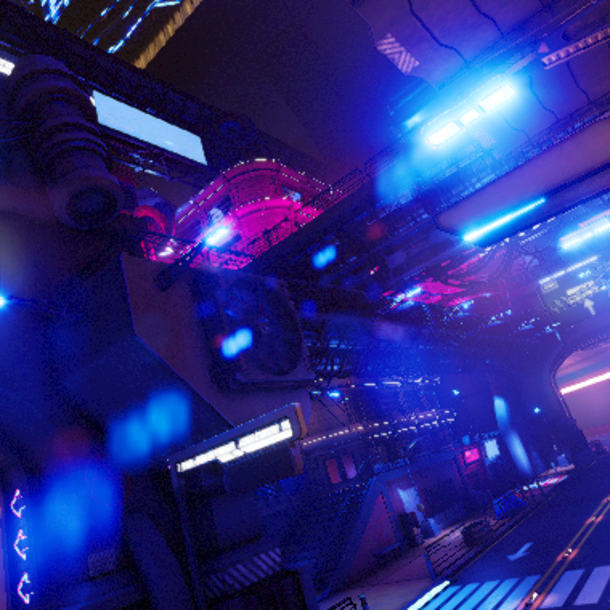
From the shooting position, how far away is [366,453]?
4477cm

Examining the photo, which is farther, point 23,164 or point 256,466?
point 23,164

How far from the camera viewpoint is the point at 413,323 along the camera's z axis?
31492mm

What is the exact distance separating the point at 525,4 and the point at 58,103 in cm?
1804

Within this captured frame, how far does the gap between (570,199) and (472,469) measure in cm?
4908

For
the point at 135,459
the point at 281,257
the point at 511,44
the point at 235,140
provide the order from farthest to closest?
the point at 235,140 → the point at 281,257 → the point at 135,459 → the point at 511,44

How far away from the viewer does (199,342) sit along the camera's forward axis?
16.6 meters

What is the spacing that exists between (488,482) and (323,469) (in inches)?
606

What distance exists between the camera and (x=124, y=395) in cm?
1676

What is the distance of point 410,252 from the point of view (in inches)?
1109

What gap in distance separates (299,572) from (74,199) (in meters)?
15.9

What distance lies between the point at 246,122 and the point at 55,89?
116ft

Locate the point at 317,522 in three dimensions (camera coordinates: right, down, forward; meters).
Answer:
(0.72, 14.20, 34.01)

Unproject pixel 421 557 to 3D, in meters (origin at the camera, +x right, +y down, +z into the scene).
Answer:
(6.38, 13.95, 29.00)

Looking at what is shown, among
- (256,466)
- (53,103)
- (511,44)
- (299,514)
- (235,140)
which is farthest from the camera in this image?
(235,140)

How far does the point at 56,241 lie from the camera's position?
66.0 feet

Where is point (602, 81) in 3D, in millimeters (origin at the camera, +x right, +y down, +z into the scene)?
(7723, -5843, 13524)

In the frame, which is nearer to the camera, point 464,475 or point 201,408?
point 201,408

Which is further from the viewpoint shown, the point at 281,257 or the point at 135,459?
the point at 281,257

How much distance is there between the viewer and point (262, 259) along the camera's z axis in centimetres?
3205

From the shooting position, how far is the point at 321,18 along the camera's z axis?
251 ft

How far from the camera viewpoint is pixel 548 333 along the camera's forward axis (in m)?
52.1

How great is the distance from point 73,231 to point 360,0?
16.2 m
